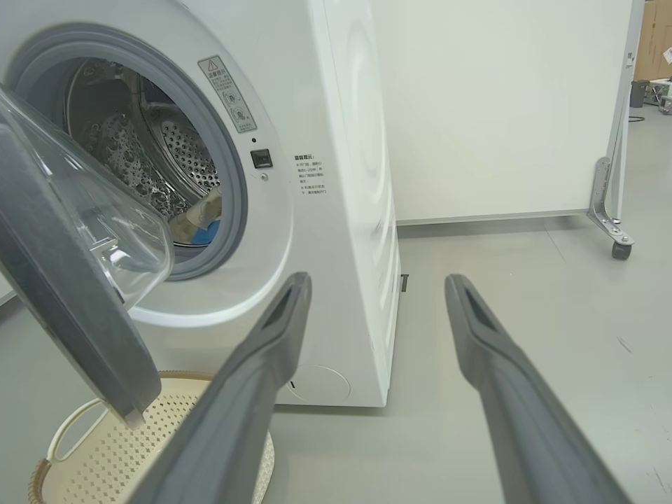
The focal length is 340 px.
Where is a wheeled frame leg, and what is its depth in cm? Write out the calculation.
Location: (596, 214)
Opposite edges: (595, 173), (619, 259)
Size in pixels = √((619 − 595)² + (259 − 173)²) = 89 px
Physical size ≈ 24.7 cm
Distance = focal length × physical size ÷ size in pixels = 340 × 24.7 ÷ 89 = 94.4 cm
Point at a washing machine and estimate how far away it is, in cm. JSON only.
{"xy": [213, 95], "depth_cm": 36.7}
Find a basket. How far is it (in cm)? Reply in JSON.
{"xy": [92, 474], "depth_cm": 49.9}
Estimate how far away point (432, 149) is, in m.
0.948
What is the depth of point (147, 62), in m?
0.353
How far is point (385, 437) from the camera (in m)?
0.585
